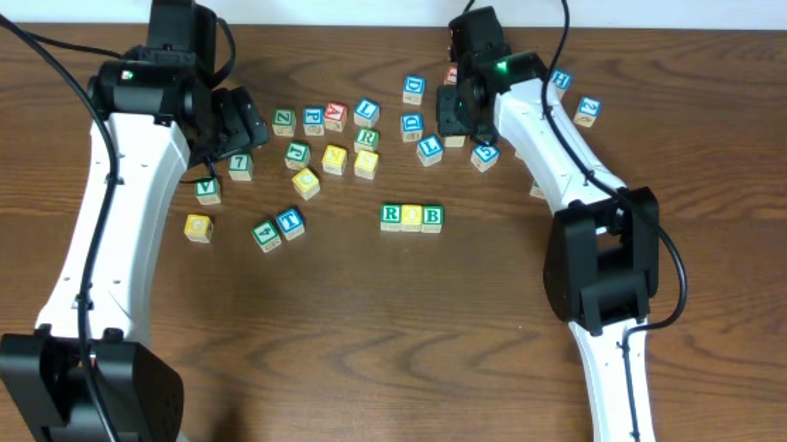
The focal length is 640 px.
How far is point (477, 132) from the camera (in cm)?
89.1
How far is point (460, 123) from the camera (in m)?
0.889
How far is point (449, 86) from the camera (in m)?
0.885
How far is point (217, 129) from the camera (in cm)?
65.6
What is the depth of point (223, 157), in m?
0.700
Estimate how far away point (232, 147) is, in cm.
69.4
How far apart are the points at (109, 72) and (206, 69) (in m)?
0.105
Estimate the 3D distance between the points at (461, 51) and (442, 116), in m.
0.114
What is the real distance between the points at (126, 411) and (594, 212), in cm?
42.9
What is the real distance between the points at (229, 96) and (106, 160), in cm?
23.9
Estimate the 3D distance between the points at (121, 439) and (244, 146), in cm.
34.5
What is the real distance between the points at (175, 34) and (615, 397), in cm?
54.2
